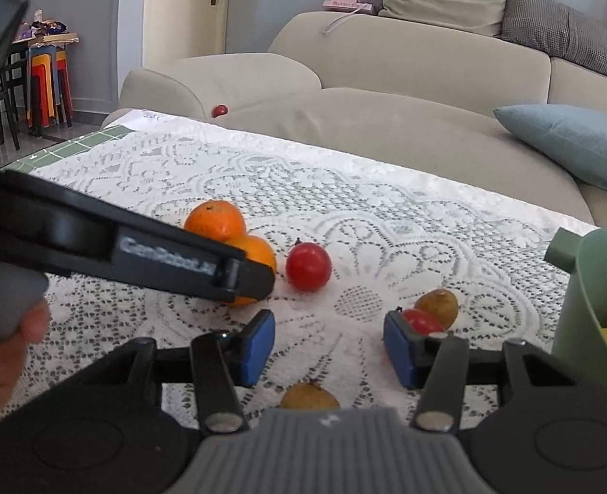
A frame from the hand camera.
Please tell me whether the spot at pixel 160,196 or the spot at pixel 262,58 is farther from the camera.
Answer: Of the spot at pixel 160,196 and the spot at pixel 262,58, the one with the larger depth is the spot at pixel 262,58.
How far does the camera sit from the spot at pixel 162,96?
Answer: From the look of it, the spot at pixel 162,96 is 71.5 cm from the camera.
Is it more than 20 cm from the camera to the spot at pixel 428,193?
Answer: Yep.
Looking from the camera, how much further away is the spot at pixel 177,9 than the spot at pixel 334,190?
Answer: From the viewpoint, the spot at pixel 177,9 is farther than the spot at pixel 334,190 by approximately 172.2 cm.
